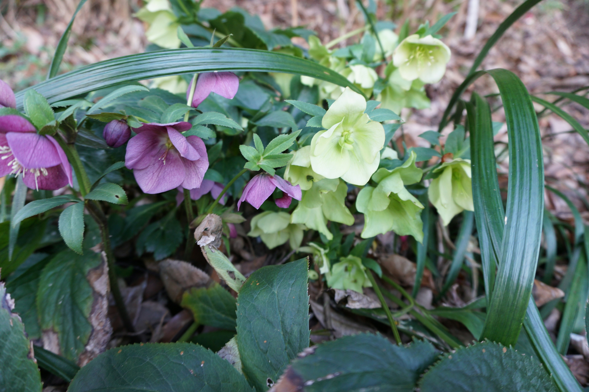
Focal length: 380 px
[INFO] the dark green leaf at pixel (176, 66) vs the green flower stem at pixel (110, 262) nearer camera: the dark green leaf
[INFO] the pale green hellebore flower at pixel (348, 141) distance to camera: 28.1 centimeters
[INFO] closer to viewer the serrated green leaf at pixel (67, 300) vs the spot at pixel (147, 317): the serrated green leaf at pixel (67, 300)
